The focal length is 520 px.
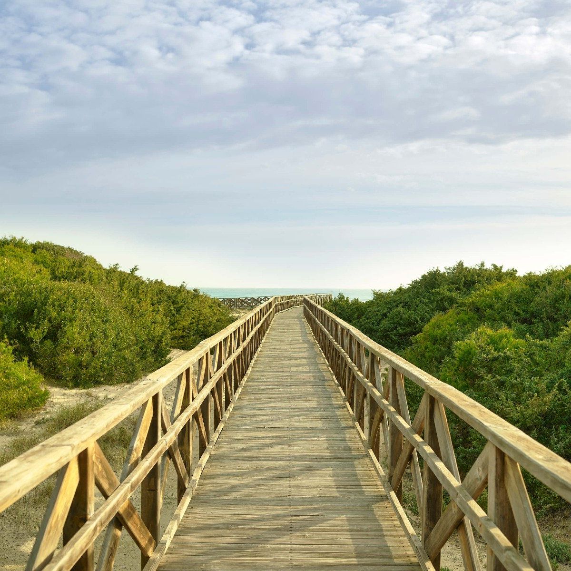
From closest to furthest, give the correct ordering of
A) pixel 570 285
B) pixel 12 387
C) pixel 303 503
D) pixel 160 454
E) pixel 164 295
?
pixel 160 454, pixel 303 503, pixel 12 387, pixel 570 285, pixel 164 295

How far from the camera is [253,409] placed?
769 centimetres

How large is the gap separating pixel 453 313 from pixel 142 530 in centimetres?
1209

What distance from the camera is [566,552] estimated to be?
5414 mm

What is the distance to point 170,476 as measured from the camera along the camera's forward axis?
26.9 feet

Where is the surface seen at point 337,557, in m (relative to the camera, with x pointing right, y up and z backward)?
(0.34, -1.81, -3.44)

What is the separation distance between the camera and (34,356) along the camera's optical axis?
1116 centimetres

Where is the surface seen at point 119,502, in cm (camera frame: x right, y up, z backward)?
(-86, -112, -268)

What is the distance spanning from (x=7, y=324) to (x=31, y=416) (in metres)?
3.11

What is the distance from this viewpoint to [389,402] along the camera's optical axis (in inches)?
191

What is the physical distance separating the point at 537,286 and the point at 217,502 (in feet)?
36.7

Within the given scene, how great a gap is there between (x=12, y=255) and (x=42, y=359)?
1144cm

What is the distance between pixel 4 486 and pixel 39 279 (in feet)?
43.7

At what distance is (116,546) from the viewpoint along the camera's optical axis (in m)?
2.83

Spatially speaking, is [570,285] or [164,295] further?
[164,295]

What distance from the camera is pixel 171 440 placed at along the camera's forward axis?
12.3ft

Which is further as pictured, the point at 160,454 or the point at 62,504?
the point at 160,454

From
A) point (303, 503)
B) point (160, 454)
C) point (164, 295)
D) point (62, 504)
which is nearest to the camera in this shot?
point (62, 504)

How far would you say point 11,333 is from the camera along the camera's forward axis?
37.1ft

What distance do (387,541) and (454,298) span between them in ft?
46.1

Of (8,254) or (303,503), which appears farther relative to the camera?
(8,254)

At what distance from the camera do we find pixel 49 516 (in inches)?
79.7

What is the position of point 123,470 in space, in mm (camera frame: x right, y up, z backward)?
(-932, -1069, -2986)
